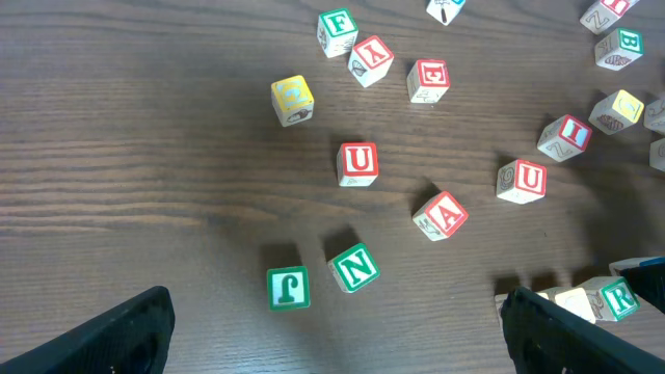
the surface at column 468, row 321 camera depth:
29 centimeters
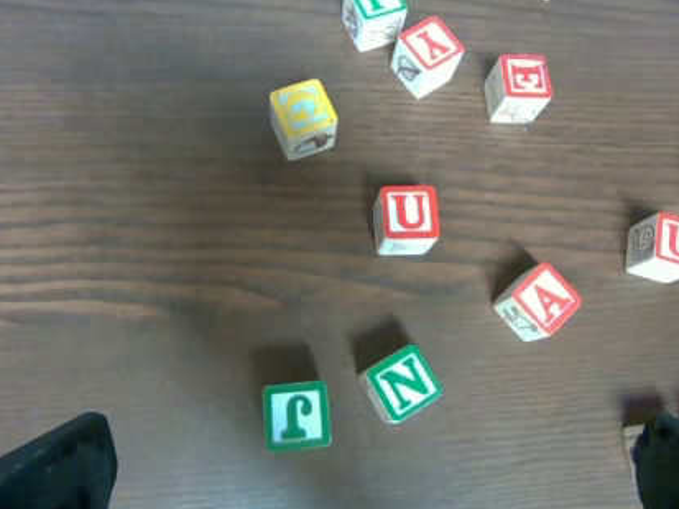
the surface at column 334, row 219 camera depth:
31 centimeters
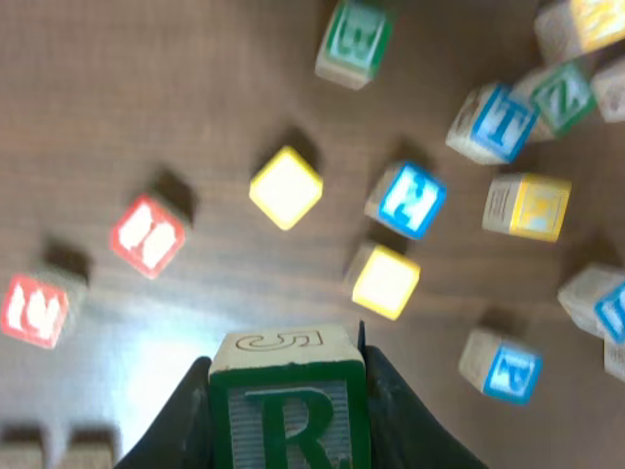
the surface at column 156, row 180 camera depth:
25 centimeters
